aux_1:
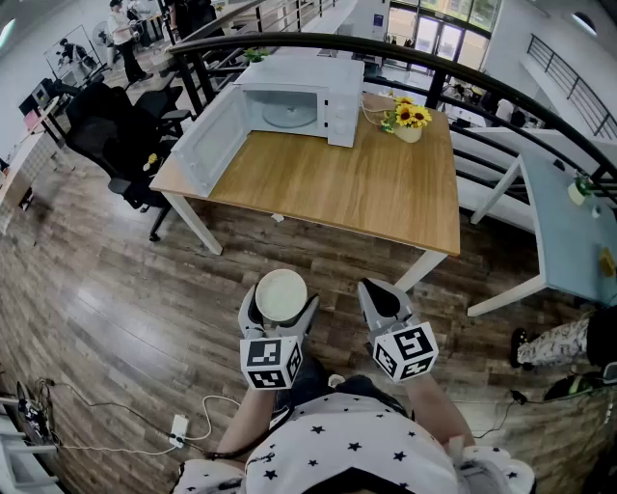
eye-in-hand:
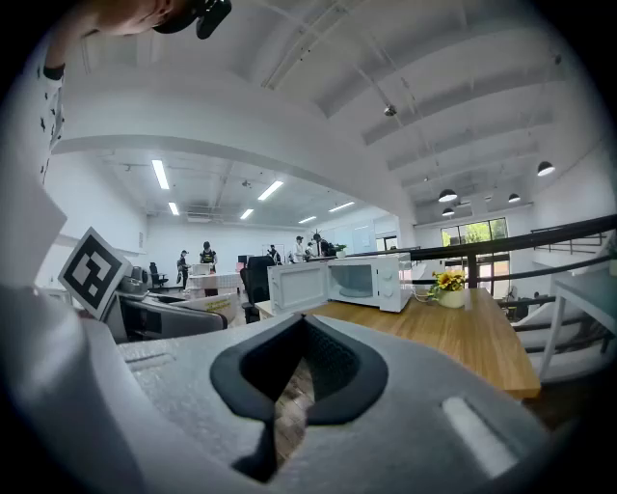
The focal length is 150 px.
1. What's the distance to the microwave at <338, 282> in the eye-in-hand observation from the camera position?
Roughly 0.95 meters from the viewpoint.
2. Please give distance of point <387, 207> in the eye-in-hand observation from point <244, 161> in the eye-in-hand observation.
About 3.45 meters apart.
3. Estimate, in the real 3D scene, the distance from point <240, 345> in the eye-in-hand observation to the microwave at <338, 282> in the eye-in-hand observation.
It comes to 0.94 meters.
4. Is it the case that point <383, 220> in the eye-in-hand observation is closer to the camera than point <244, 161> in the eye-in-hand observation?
no
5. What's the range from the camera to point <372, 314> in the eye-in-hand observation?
Point <372, 314> in the eye-in-hand observation sits about 0.60 meters away.
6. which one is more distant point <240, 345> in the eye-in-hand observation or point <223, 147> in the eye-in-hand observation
Point <223, 147> in the eye-in-hand observation is the farther one.
